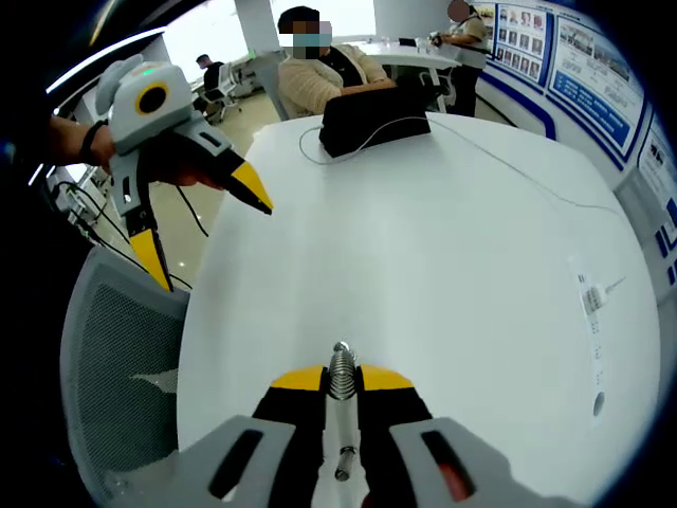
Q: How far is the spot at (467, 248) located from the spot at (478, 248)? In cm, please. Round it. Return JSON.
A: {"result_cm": 2}
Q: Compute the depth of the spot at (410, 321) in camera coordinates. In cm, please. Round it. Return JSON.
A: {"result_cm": 21}
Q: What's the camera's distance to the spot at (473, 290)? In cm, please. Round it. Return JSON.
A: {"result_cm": 22}
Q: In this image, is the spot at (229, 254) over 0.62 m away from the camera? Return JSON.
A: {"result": false}
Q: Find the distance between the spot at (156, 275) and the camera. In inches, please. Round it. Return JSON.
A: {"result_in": 4}
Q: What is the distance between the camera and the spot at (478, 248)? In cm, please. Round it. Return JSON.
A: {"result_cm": 25}
